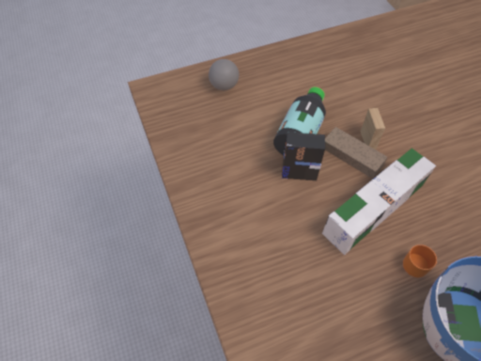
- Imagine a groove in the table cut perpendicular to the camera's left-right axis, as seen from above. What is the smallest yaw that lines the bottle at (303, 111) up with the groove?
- around 24 degrees
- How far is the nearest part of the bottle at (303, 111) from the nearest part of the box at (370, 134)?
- around 6.6 cm
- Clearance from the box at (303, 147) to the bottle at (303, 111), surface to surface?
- around 0.5 cm
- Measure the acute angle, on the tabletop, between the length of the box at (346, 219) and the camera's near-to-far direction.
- around 50 degrees
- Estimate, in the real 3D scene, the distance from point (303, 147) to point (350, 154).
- around 11.4 cm
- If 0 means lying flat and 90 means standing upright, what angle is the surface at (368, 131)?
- around 90 degrees
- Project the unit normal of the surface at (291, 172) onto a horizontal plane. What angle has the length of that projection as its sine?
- around 90 degrees
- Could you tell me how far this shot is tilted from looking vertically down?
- around 33 degrees
